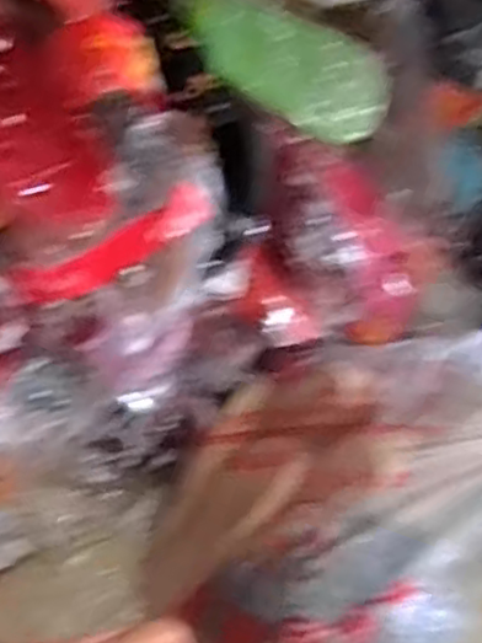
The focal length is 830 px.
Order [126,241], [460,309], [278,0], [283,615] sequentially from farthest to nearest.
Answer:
[460,309]
[278,0]
[283,615]
[126,241]

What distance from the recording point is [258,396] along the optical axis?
88.5 cm

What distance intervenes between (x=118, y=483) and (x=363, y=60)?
530mm

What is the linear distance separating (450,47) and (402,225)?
19.8cm

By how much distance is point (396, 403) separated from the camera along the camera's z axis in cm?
83.8

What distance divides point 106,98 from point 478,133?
56.1 cm

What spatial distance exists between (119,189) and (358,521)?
384mm

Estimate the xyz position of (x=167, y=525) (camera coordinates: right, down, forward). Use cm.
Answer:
(-8.2, 22.9, 91.8)

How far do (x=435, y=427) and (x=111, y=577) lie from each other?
0.393 m

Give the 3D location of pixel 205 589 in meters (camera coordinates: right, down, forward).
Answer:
(-0.035, 0.267, 0.814)

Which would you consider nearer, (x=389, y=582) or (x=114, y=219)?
(x=114, y=219)

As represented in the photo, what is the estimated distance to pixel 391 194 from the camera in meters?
0.957

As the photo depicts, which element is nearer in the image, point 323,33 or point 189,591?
point 189,591

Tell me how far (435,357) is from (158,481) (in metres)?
0.360

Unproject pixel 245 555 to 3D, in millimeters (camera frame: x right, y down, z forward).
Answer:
(4, 232, 814)

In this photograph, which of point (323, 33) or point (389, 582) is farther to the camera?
point (323, 33)

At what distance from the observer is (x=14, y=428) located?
776mm

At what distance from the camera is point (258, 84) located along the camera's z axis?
918 mm

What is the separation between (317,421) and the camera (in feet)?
2.797

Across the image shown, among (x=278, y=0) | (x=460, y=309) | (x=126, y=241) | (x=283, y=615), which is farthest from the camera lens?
(x=460, y=309)

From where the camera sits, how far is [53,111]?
2.087 feet

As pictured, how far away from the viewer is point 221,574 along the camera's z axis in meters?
0.815

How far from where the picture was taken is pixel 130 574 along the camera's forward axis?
0.923m
